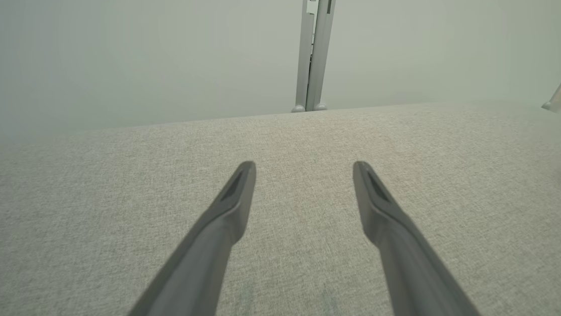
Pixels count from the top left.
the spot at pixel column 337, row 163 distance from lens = 24.5 centimetres
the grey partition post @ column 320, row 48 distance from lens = 59.6 centimetres
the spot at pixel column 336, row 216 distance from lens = 19.1 centimetres
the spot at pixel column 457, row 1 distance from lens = 60.0 centimetres
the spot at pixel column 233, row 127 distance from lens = 31.5 centimetres
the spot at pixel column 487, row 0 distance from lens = 61.7 centimetres
